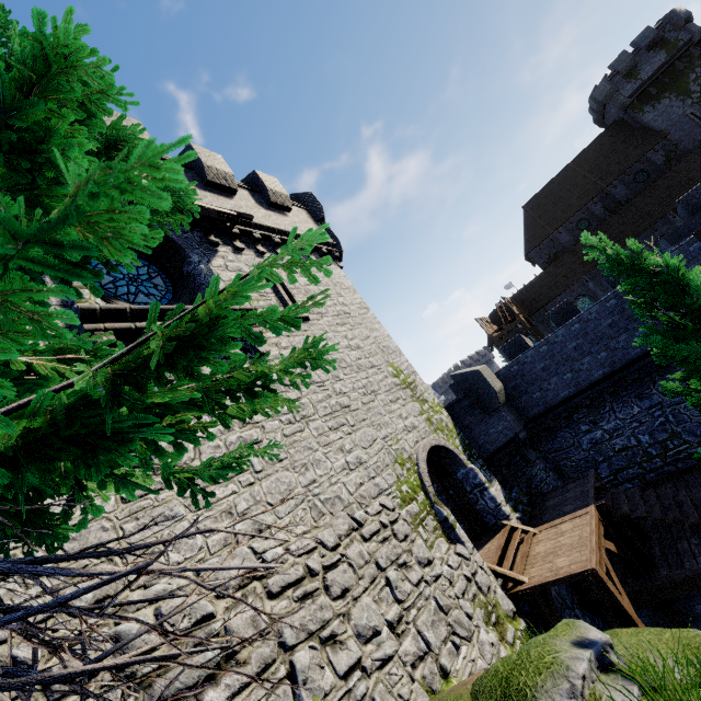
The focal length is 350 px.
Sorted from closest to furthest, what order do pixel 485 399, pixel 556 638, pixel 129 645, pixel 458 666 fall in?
pixel 556 638 → pixel 129 645 → pixel 458 666 → pixel 485 399

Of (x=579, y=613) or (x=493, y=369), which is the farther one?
(x=493, y=369)

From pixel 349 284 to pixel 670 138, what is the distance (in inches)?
1473

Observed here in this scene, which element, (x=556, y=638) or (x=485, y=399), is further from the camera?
(x=485, y=399)

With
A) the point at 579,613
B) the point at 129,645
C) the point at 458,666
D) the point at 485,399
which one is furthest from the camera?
the point at 485,399

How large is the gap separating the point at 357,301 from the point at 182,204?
13457 mm

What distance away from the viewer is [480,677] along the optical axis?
3709mm

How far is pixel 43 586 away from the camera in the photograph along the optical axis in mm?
1548

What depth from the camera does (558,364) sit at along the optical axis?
15281 mm

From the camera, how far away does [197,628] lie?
6.72 feet

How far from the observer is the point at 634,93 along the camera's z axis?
3369 cm

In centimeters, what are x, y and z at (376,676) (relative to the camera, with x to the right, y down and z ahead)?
(41, 516, 555)

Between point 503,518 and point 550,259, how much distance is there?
35.9 meters

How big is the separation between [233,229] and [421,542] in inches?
442

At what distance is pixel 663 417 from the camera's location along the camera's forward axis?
13859 millimetres

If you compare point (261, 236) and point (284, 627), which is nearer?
point (284, 627)

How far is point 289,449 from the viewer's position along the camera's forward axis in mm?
8180

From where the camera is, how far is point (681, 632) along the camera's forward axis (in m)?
7.20

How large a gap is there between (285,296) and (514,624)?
1107 cm

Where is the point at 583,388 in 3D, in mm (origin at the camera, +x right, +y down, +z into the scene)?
(9826, 1595, 14797)

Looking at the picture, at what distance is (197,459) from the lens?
664 centimetres

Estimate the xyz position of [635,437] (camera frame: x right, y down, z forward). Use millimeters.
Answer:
(11728, 3579, 14406)

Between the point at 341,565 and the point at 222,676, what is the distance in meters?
2.65
